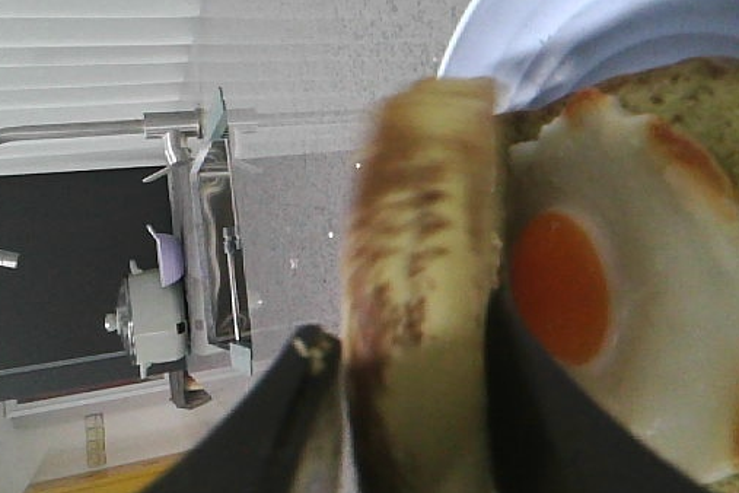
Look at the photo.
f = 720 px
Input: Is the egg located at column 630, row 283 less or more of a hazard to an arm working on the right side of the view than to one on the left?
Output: More.
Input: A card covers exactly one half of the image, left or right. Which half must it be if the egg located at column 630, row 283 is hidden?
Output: Right.
